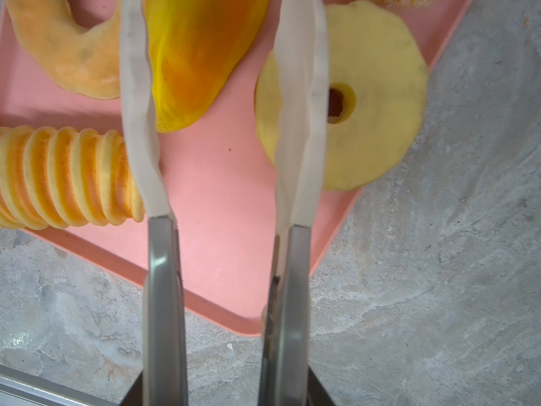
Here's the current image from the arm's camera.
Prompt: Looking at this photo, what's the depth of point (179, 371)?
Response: 5.9 cm.

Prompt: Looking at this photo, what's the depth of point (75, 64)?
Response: 14.0 cm.

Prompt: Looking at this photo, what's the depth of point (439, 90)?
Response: 19.9 cm.

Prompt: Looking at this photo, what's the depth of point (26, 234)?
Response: 18.2 cm.

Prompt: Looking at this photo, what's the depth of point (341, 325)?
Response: 22.7 cm.

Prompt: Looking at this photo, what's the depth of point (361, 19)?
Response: 13.9 cm.

